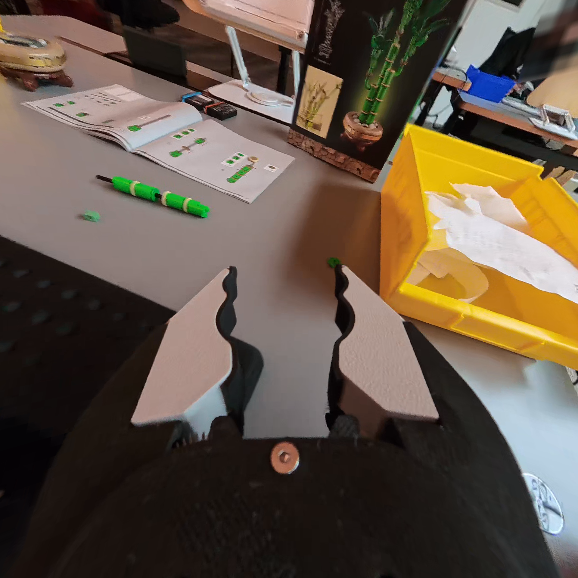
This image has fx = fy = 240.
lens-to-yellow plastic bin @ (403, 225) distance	10.0 in
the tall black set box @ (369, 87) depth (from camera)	14.3 in
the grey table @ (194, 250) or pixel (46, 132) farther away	Pixel (46, 132)
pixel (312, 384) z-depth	8.0 in
